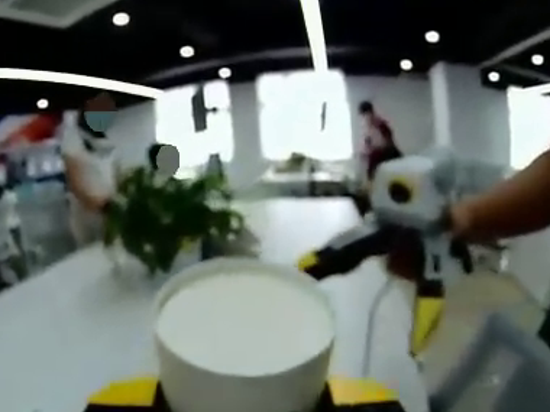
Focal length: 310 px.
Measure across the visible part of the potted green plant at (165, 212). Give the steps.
Real size ~ 37.0 cm
Edge pixels: (105, 241), (226, 185)
Size in the image = sqrt((226 - 105)**2 + (241 - 185)**2) = 133 px
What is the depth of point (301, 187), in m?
3.32
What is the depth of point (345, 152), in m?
4.60
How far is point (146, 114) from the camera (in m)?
5.47
